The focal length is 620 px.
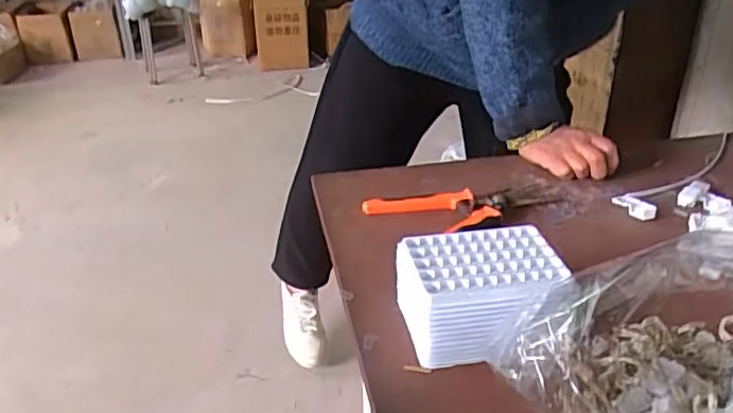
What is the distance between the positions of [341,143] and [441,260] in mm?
934

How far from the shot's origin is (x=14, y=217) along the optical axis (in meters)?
2.176

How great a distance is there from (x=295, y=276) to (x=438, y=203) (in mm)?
785

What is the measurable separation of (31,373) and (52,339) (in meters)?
0.124

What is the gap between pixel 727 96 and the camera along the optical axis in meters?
1.231

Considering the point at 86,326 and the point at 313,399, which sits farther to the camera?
the point at 86,326

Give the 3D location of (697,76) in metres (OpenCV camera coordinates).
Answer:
(0.707, -0.276, 1.329)

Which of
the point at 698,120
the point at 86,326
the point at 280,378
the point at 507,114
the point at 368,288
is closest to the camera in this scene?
the point at 368,288

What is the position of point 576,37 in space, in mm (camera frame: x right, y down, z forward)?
(347, -279, 1029)

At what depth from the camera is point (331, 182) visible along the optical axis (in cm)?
79.9

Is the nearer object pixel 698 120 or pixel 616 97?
pixel 698 120

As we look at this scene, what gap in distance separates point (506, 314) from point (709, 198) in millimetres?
388

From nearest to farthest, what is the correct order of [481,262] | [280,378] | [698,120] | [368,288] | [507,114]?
1. [481,262]
2. [368,288]
3. [507,114]
4. [698,120]
5. [280,378]

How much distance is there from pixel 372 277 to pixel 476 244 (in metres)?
0.109

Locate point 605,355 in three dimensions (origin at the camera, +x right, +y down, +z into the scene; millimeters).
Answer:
(176, 109, 457)

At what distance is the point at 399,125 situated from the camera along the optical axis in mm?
1277

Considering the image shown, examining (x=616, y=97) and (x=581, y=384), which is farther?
(x=616, y=97)

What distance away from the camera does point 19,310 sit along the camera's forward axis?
174.0 centimetres

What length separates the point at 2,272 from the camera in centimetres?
189.3

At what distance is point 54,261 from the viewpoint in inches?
75.12

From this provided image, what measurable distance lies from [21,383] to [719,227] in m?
1.519

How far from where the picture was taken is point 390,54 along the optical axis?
105.6cm

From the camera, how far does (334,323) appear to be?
156.2 cm
